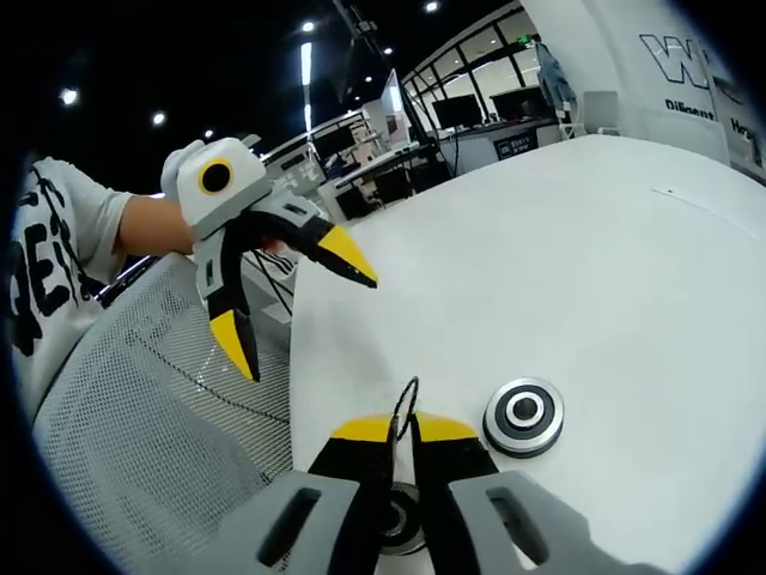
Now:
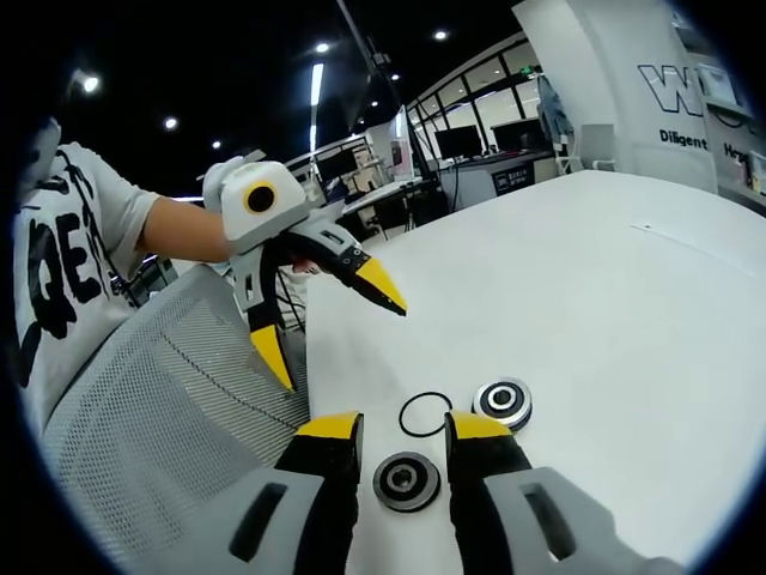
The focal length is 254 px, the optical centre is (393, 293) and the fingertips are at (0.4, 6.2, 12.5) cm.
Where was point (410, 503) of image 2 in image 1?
[402, 548]
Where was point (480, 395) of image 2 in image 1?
[495, 405]
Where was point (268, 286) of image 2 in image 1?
[232, 270]
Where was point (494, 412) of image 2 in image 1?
[516, 430]
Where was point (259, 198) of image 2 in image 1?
[214, 177]
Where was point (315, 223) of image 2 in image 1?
[278, 197]
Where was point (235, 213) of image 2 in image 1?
[191, 196]
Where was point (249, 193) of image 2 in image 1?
[203, 173]
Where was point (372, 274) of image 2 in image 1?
[337, 244]
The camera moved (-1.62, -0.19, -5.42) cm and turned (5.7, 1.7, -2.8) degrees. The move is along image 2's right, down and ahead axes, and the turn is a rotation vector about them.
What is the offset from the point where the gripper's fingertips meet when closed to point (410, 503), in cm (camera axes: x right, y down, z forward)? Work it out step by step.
Same point in image 1: (402, 548)
Lens distortion: too large to triangulate
Depth by eye ≈ 11.1 cm
Right of the camera ≈ 1.0 cm
Down from the camera ≈ 12.2 cm
Offset = (right, down, depth) − fingertips = (1.0, 12.2, 11.1) − (0.4, 6.2, 12.5) = (0.6, 6.0, -1.4) cm
Between the fingers? no
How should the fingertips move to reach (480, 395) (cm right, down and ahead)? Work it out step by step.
Same point in image 1: (495, 405)
Lens distortion: large, but it mostly cancels out here
Corrected for the turn = (495, 405) rotated by (-5.7, -1.7, 2.8) degrees = (485, 440)
Shift in y = 440 − 395 = 45 px
Pixels from centre = 440 − 293 = 147 px
Depth = (focal length × move down − pixels from centre × move ahead) ÷ shift = (254 × (-0.19) − 147 × (-5.42)) ÷ 45 = (-48.26 − (-796.74)) ÷ 45 = 748.48 ÷ 45 = 16.6 cm
Right of the camera ≈ 6.3 cm
Down from the camera ≈ 7.4 cm
Offset = (right, down, depth) − fingertips = (6.3, 7.4, 16.6) − (0.4, 6.2, 12.5) = (5.9, 1.2, 4.1) cm
Between the fingers? no
